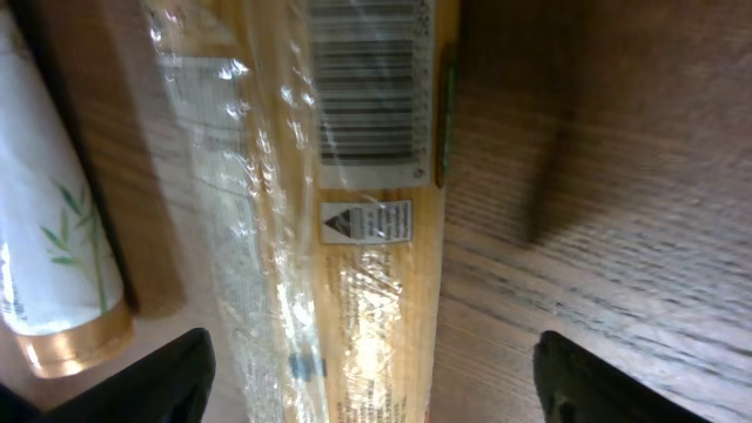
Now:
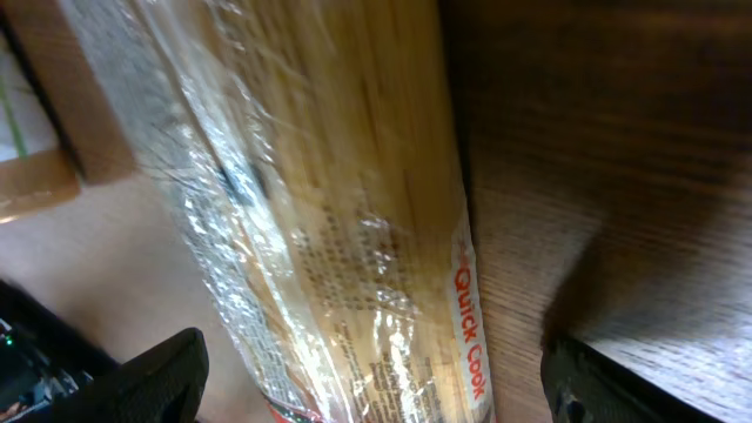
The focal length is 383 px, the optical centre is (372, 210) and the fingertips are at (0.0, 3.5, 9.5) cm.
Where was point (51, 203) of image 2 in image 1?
[116, 349]
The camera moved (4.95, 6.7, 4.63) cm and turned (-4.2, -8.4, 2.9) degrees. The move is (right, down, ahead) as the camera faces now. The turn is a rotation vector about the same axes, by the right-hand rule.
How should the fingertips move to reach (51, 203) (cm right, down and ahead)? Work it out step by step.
Match in image 1: (116, 349)
Lens distortion: small
Without the rotation = (116, 349) rotated by (4.2, 8.4, -2.9) degrees = (201, 319)
Shift in x = 201 - 51 = 150 px
Pixels from centre = 201 - 372 = -171 px
Depth = (focal length * move right - pixels from centre * move ahead) / shift = (383 * 4.95 - (-171) * 4.63) / 150 = (1895.85 - (-791.73)) / 150 = 2687.58 / 150 = 17.9 cm
Right of the camera ~ -15.3 cm
Down from the camera ~ -0.3 cm
Offset = (right, down, depth) - fingertips = (-15.3, -0.3, 17.9) - (0.0, 3.5, 9.5) = (-15.3, -3.8, 8.4) cm
Between the fingers? no
